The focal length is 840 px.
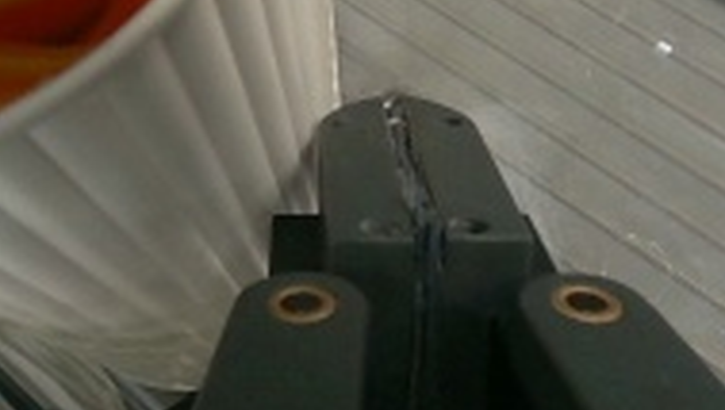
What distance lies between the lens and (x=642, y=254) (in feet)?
0.530

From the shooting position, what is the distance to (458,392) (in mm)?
81

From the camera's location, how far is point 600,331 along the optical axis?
0.069 metres

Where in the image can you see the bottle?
[82,178]

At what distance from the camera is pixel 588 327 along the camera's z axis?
0.226 feet

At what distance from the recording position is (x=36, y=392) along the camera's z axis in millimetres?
156

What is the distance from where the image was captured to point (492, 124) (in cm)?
17.0

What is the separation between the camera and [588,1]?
17.9 cm
